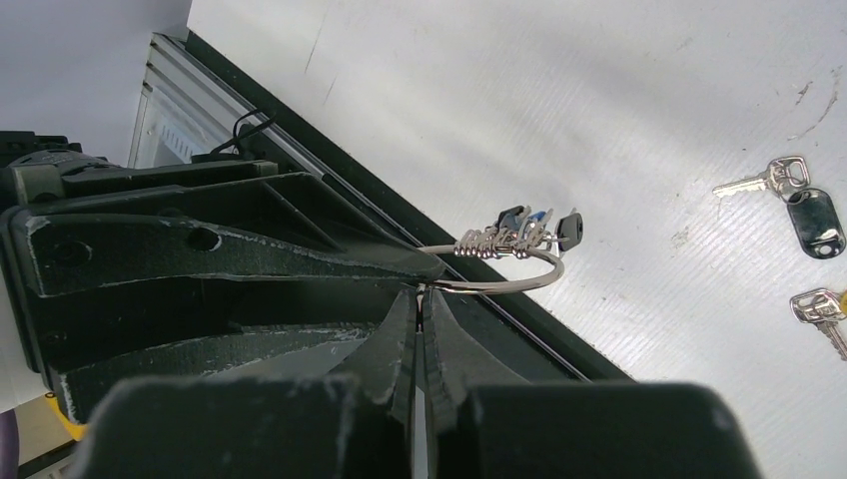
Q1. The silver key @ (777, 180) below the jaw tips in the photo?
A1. no

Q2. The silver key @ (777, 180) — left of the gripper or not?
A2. no

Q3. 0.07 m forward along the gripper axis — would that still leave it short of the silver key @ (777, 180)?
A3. yes

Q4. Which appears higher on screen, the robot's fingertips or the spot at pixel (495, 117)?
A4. the spot at pixel (495, 117)

